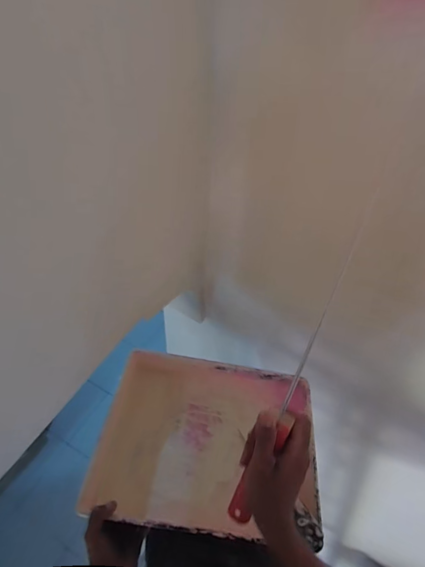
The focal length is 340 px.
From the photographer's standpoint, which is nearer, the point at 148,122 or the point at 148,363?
the point at 148,122

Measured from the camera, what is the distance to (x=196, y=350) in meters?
1.05

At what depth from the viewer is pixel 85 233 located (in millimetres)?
497

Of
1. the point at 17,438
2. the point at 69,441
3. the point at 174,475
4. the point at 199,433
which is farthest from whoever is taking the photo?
the point at 199,433

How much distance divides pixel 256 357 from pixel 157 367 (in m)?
0.31

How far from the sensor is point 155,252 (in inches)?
24.67

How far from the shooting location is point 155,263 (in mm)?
629

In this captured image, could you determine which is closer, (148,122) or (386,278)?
(148,122)

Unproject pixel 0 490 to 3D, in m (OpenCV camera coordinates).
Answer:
(-0.254, 0.248, 0.409)

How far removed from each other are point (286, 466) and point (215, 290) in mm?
485

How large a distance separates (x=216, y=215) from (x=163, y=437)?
1.440 ft

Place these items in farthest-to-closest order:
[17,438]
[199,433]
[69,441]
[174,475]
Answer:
1. [199,433]
2. [174,475]
3. [69,441]
4. [17,438]

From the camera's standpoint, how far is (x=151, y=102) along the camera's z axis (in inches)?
19.59

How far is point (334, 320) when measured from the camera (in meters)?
0.74

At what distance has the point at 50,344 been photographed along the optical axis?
45.9cm

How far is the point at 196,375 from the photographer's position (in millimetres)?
679

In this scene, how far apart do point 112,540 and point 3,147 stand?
0.52 m

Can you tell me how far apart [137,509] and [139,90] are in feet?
2.16

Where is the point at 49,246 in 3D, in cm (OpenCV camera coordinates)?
(-20.7, -4.7, 43.2)

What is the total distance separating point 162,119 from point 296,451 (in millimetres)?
495

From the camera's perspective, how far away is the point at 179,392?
67.2 cm

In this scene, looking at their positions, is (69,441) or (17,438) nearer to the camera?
(17,438)

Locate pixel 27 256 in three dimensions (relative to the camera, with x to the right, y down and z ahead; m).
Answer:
(-0.216, -0.032, 0.397)
